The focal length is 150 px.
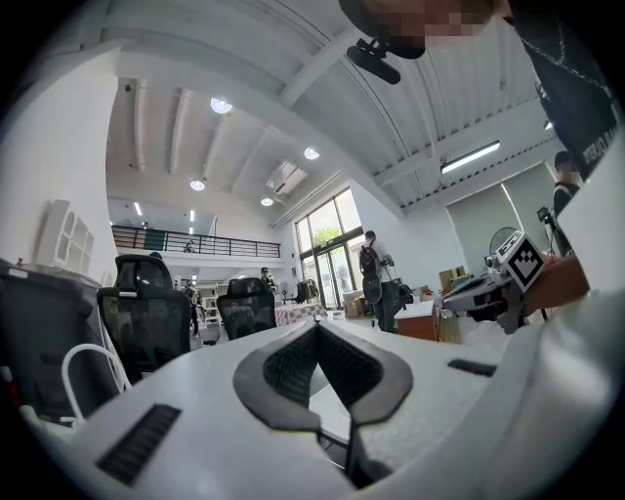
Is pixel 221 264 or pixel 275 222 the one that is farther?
pixel 275 222

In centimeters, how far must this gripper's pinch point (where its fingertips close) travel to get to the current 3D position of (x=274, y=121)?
155.7

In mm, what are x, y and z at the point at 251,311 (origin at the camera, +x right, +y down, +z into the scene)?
(-542, 556, 1188)

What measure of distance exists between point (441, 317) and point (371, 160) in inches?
133.68

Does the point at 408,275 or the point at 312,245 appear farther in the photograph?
the point at 312,245

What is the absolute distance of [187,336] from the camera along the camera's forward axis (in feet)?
1.561

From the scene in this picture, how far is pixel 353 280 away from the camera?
5110mm

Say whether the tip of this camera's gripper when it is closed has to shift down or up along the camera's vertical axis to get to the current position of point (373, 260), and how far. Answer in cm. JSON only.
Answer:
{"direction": "down", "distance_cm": 14.6}

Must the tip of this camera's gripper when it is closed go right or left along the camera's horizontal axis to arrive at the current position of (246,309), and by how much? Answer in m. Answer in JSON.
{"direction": "left", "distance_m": 0.586}

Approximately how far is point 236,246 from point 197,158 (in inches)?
158.16

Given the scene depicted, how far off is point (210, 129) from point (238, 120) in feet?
3.708

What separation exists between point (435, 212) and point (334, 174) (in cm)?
347.8

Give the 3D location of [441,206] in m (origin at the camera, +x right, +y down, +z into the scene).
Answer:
(3.426, -1.110, 3.099)

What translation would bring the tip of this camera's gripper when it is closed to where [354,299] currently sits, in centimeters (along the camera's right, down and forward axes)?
(125.9, 152.5, 420.3)

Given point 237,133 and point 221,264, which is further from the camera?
point 221,264

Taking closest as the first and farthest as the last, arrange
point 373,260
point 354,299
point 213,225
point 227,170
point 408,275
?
point 373,260 < point 408,275 < point 354,299 < point 227,170 < point 213,225

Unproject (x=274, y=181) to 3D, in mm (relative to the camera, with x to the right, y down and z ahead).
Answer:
(-1448, -2568, 5251)

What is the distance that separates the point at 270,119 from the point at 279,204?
653.4 centimetres

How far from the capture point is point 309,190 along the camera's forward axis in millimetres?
5770

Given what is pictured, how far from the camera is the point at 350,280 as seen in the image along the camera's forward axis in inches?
204.50

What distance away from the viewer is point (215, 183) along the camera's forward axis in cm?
559.6

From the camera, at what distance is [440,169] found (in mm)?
1793

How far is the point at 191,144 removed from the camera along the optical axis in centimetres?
370.6

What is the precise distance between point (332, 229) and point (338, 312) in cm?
311.1

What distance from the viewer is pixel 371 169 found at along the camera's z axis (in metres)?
2.195

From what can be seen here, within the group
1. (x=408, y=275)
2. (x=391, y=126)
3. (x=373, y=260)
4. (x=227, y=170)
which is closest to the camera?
(x=391, y=126)

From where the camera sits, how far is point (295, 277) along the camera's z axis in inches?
258.82
